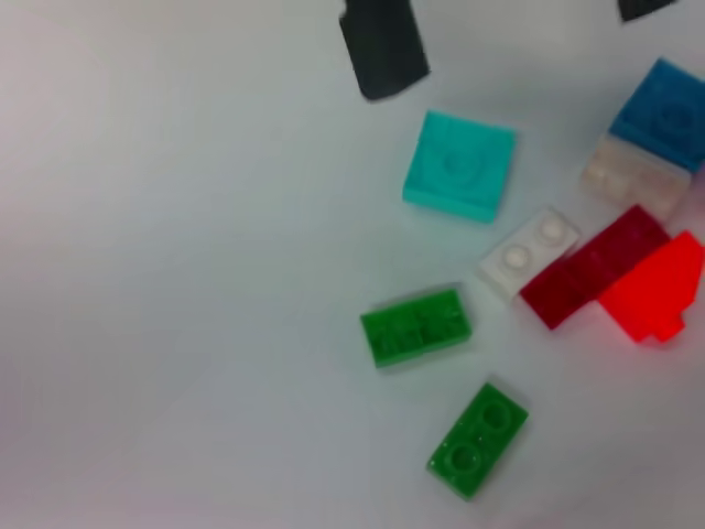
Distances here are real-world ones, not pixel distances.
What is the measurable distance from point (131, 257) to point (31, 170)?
52 millimetres

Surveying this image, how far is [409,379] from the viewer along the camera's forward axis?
0.698 ft

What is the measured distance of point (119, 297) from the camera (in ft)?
0.737

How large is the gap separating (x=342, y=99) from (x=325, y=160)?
0.025 m

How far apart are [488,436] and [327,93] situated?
13.4cm

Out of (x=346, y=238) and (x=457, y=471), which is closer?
(x=457, y=471)

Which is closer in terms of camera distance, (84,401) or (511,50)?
(84,401)

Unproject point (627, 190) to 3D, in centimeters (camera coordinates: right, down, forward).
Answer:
(8.9, -2.6, 22.3)

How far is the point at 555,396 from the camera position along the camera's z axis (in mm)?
210

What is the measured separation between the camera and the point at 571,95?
244 millimetres

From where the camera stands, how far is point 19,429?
0.693 feet

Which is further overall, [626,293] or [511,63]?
[511,63]

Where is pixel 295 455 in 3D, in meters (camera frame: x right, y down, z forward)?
(-0.019, 0.058, 0.206)

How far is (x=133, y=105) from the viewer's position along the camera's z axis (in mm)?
248

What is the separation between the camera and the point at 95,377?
0.709 feet

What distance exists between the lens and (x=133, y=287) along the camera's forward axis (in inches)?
8.88

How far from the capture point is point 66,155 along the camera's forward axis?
24.2 centimetres

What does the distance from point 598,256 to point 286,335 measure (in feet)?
0.339

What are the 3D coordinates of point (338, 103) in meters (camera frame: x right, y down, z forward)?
(-0.007, -0.061, 0.246)

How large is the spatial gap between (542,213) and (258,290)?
0.324ft

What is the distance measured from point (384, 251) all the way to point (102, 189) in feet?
0.336
